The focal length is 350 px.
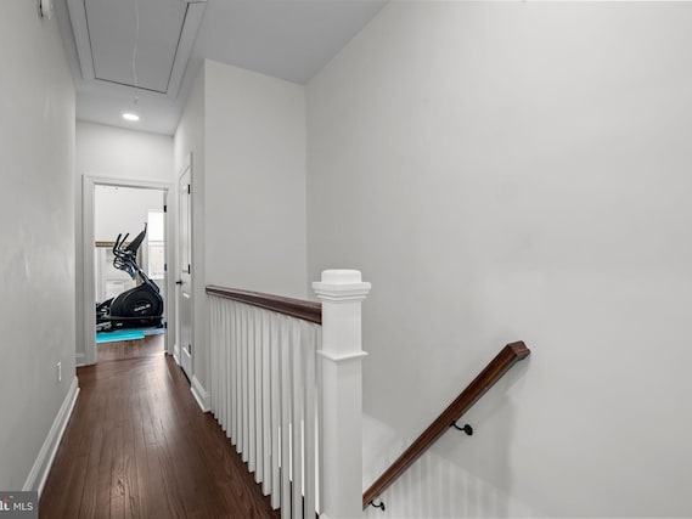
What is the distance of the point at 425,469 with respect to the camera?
2.02 m

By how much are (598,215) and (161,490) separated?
7.72ft

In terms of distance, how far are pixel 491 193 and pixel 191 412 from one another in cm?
264

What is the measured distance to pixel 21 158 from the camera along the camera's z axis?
1.60 metres

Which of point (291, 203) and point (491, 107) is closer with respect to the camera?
point (491, 107)

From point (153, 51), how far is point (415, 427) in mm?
3270

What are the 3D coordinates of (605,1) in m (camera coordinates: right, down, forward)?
(0.93, -0.92, 1.27)

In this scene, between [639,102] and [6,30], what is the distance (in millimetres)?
2406

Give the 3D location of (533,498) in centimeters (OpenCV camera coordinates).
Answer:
(79, 101, 149)

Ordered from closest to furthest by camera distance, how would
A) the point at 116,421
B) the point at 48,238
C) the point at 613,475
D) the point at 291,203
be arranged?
the point at 613,475 → the point at 48,238 → the point at 116,421 → the point at 291,203

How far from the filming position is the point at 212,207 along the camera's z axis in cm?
280

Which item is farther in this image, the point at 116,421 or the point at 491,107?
the point at 116,421

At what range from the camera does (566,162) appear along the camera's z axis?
4.54 ft

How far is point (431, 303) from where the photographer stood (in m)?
1.99

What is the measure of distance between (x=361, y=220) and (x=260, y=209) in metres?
0.99

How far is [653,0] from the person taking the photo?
117 centimetres

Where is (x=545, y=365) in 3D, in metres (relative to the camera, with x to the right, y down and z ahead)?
(0.82, 0.44, 1.46)

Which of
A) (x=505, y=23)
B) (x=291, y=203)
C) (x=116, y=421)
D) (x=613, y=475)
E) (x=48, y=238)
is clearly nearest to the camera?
(x=613, y=475)

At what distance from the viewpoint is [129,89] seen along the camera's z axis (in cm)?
328

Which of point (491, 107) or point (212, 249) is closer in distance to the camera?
point (491, 107)

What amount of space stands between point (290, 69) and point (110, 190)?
5914 millimetres

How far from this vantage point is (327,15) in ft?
7.85

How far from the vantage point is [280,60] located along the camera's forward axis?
9.52ft
